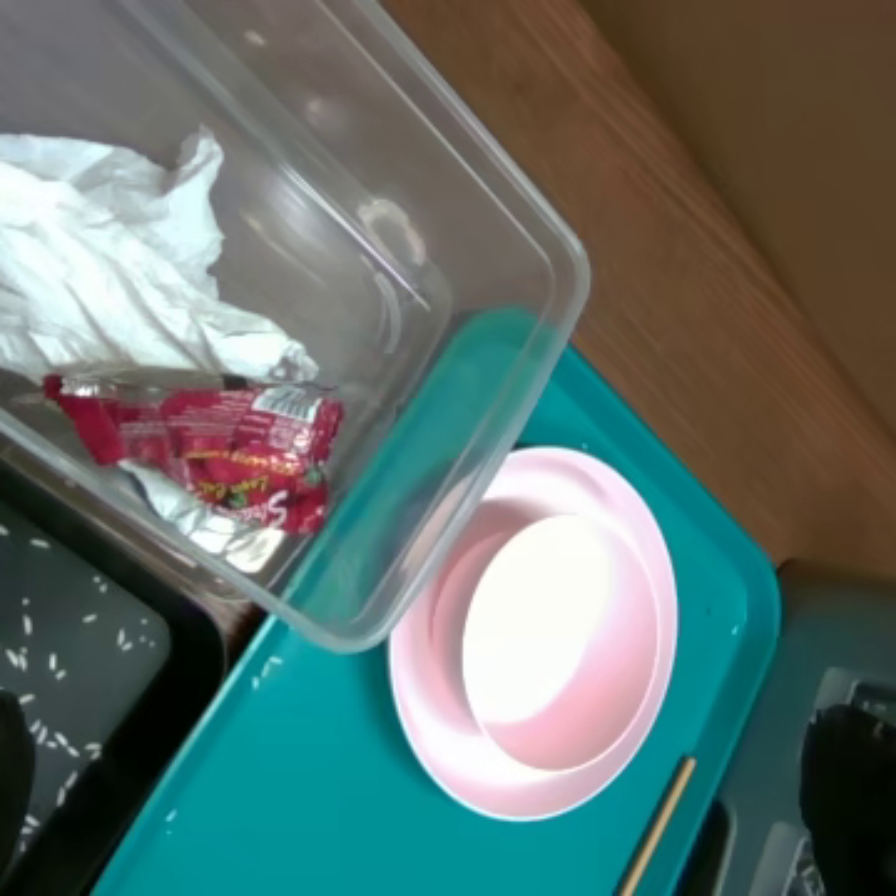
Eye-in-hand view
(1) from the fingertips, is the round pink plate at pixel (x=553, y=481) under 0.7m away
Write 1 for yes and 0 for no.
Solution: 1
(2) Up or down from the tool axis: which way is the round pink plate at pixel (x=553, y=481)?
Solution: down
